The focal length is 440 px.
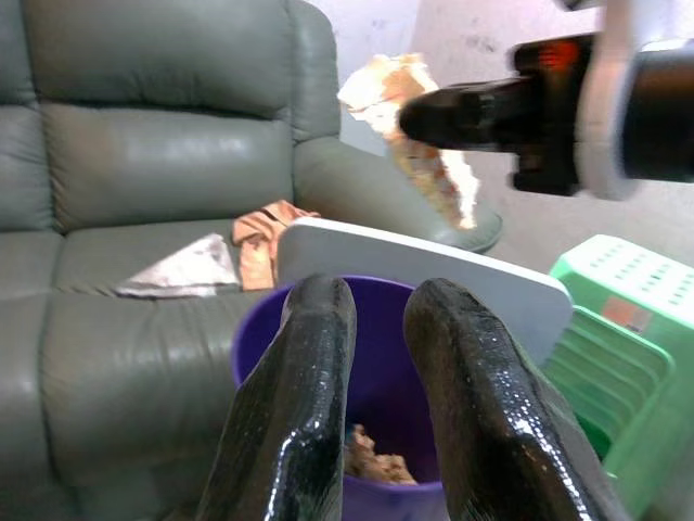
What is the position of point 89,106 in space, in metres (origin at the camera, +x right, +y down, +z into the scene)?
(-0.554, -0.321, 0.923)

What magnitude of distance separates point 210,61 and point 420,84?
0.863 meters

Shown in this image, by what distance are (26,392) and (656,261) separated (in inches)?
39.79

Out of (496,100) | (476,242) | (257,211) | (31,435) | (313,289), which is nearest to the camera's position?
(313,289)

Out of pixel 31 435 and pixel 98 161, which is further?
pixel 98 161

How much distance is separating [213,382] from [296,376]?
24.53 inches

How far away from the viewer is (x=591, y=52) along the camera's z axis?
0.160 metres

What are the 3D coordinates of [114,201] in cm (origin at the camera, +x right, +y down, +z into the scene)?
(-49.7, -12.0, 91.6)

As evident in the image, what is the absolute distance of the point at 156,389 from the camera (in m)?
0.603

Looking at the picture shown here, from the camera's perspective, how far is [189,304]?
0.725 meters

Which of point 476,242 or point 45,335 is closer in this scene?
point 45,335

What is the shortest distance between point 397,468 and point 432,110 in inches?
19.47

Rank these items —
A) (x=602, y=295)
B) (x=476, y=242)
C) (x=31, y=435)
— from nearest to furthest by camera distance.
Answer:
(x=31, y=435) → (x=602, y=295) → (x=476, y=242)

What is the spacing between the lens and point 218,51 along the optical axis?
3.194 ft

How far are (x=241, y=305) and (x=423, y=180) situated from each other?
1.809 feet

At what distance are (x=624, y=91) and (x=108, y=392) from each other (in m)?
0.637

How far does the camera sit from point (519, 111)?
7.10 inches

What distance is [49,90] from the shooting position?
88.6cm

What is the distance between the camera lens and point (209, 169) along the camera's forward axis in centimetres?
100.1

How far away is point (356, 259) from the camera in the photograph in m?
0.579

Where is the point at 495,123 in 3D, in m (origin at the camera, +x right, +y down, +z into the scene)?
(0.059, -0.056, 0.182)

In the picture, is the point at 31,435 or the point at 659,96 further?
the point at 31,435

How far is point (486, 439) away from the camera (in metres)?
0.057
